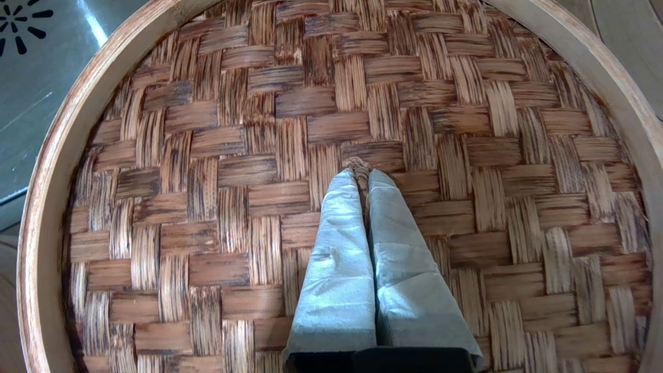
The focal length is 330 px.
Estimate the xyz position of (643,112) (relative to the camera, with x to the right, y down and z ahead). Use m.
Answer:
(0.128, -0.031, 0.136)

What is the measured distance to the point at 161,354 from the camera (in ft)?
0.431

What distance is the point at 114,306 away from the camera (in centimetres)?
13.5

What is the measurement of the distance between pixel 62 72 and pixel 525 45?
37.5 cm

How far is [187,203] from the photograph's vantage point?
13.7 centimetres

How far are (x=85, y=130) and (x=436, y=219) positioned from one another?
15.6 cm

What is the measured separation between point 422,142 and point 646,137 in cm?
9.3

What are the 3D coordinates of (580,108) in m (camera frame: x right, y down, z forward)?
(0.109, -0.035, 0.145)

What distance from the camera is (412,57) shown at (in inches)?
5.67

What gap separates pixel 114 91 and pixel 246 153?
0.239ft

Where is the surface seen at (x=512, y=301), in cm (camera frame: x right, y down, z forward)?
(6.8, 4.4, 12.6)

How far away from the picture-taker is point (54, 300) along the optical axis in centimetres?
13.5

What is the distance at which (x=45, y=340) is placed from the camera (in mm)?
129

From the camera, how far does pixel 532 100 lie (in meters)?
0.143

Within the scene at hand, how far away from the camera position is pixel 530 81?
0.146m

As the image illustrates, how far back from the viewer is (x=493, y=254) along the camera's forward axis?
12.8cm

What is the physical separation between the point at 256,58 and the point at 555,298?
0.157 meters

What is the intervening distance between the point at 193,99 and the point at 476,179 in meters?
0.124
